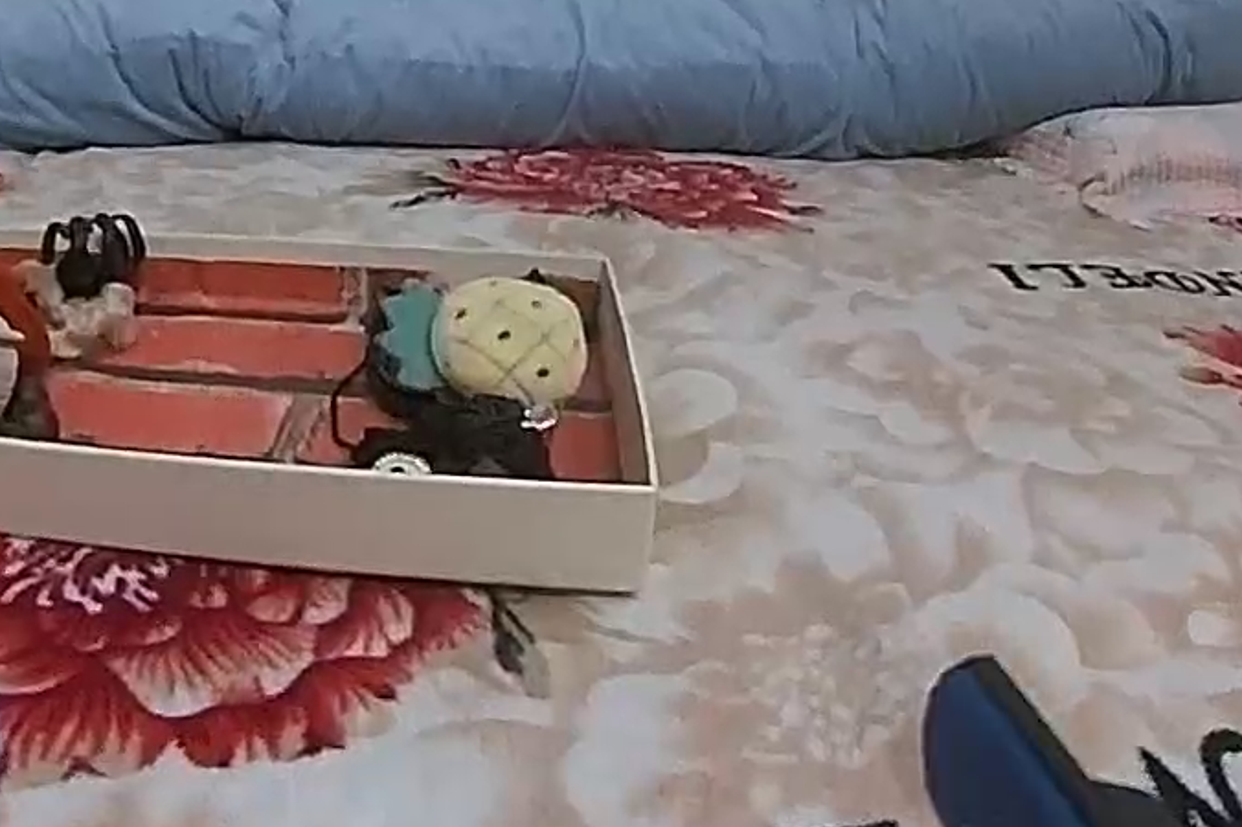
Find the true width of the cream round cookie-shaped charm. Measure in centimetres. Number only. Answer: 5.5
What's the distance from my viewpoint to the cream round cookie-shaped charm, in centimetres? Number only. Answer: 40.1
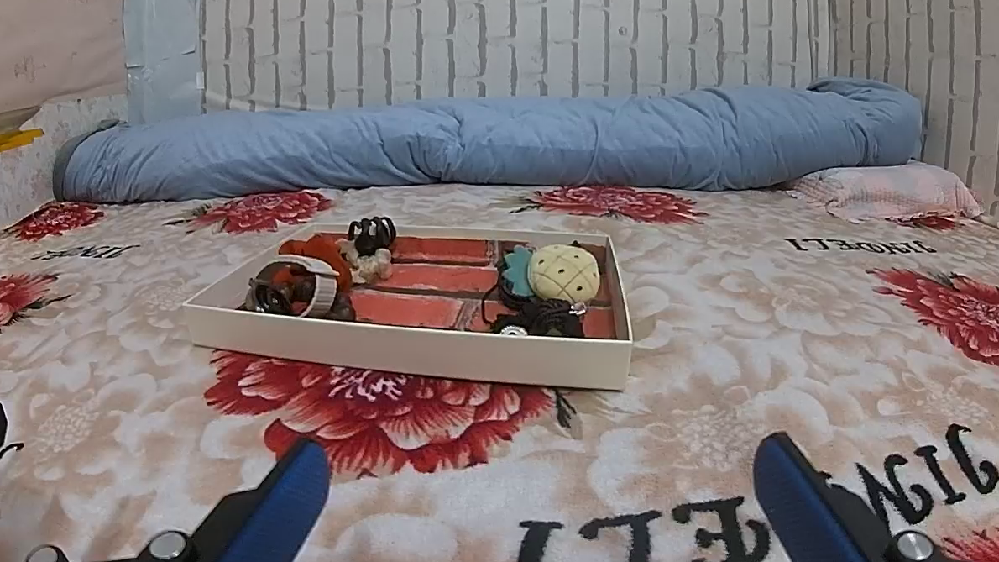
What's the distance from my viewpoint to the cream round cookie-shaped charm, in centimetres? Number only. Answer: 39.5
